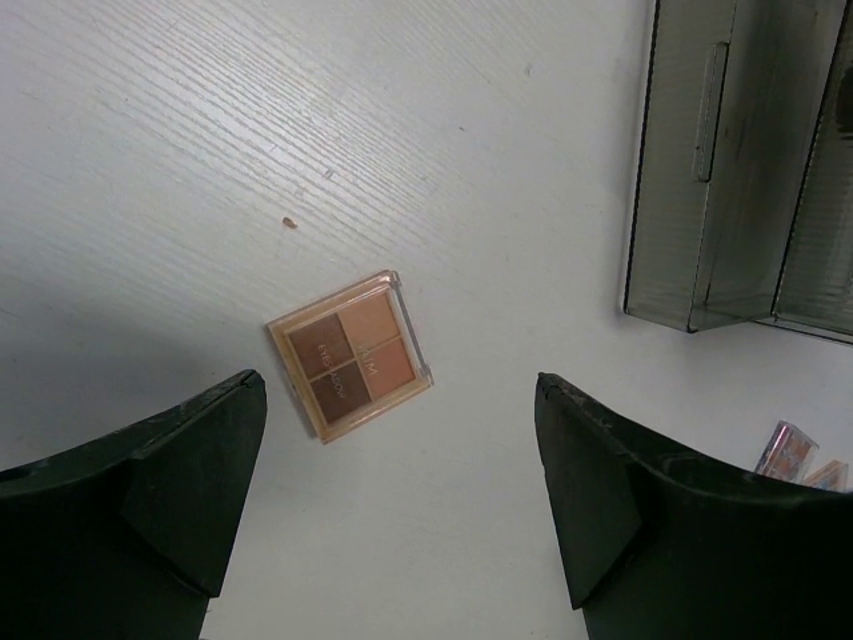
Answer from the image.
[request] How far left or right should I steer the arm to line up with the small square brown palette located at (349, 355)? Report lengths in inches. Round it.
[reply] 1 inch left
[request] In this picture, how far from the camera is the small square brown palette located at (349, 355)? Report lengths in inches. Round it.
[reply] 10 inches
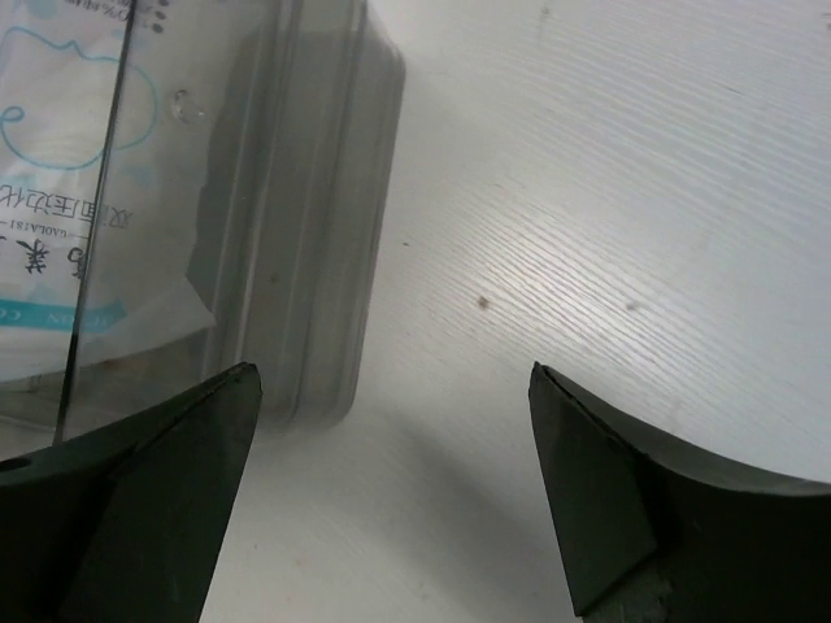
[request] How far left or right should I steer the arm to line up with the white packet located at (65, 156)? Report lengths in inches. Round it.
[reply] 4 inches left
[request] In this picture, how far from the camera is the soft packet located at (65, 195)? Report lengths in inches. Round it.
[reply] 6 inches
